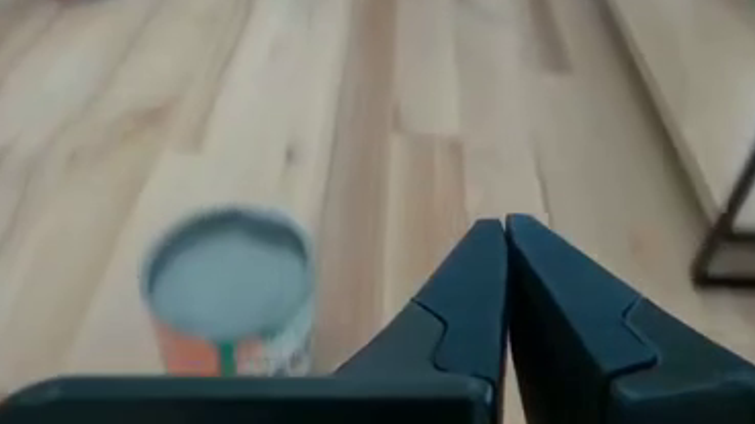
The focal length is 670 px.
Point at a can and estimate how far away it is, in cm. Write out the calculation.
Pixel: (226, 267)
Edge pixels: (144, 291), (314, 291)
Apparent size = 314 - 144 = 170 px
Physical size: about 6.2 cm
Distance from the camera = focal length * physical size / apparent size = 670 * 6.2 / 170 = 24.4 cm
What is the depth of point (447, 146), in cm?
41.2
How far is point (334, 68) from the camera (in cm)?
46.5
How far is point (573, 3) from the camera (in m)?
0.584
